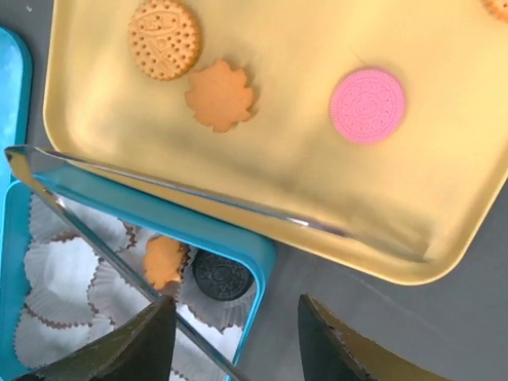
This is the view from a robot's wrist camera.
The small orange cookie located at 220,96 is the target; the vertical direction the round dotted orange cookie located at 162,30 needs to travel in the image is down.
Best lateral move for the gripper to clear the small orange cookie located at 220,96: right.
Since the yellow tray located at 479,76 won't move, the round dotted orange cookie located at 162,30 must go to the right in the image to meet it.
